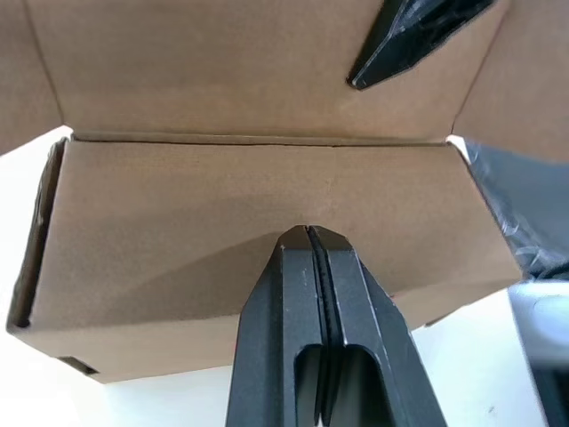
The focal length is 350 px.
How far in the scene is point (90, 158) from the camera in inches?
3.93

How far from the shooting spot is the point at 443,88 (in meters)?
0.135

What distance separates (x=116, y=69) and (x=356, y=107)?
0.251ft

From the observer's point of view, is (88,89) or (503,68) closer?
(88,89)

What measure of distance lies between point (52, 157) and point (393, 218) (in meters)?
0.105

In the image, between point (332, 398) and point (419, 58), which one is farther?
point (419, 58)

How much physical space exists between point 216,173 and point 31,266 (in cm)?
5.3

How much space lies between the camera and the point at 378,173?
12.4 centimetres

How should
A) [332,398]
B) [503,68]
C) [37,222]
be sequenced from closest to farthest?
[332,398] < [37,222] < [503,68]

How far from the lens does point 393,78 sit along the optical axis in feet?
0.403

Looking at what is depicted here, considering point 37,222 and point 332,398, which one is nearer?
point 332,398

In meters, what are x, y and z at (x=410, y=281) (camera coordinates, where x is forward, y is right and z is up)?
(0.108, 0.039, -0.021)

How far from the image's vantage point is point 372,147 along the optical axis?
0.429 feet

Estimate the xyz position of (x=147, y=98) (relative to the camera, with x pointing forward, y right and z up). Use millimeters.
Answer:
(101, -39, 33)

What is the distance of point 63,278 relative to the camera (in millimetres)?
86

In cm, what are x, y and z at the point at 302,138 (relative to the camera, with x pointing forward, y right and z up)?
(12.4, 0.7, 2.7)

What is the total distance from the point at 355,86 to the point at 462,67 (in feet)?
0.163

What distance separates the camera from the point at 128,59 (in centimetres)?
9.1

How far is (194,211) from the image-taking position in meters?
0.101

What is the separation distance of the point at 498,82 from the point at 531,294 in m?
0.363

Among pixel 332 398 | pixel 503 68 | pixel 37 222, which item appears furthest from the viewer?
pixel 503 68

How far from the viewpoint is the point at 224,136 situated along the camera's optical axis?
0.373 feet
